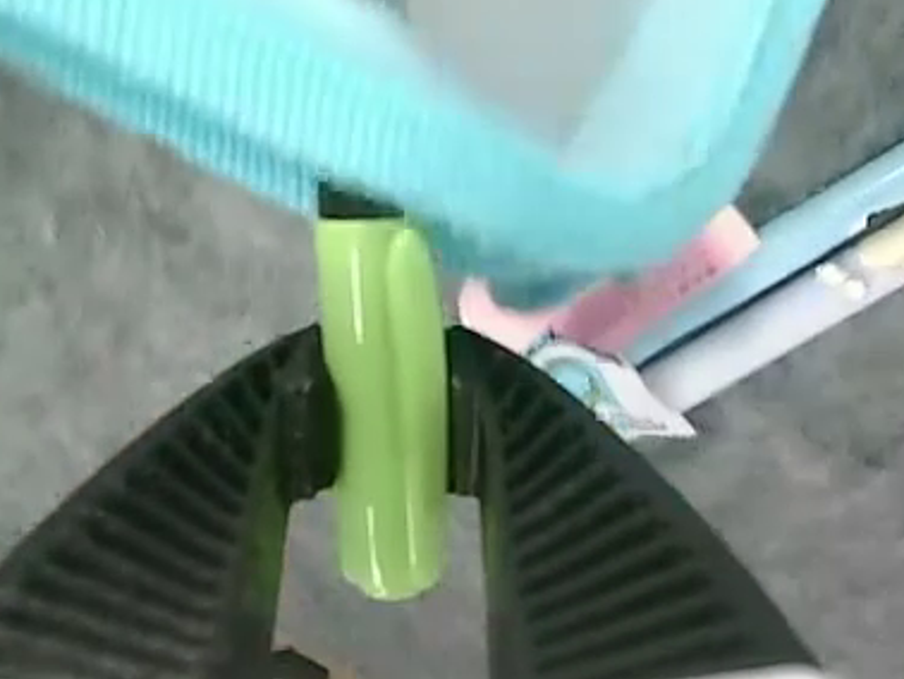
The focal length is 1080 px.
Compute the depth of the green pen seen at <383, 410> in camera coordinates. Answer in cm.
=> Approximately 12.2 centimeters.
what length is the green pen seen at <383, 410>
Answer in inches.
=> Roughly 1.8 inches.
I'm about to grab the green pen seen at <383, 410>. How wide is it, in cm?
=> roughly 1.2 centimeters
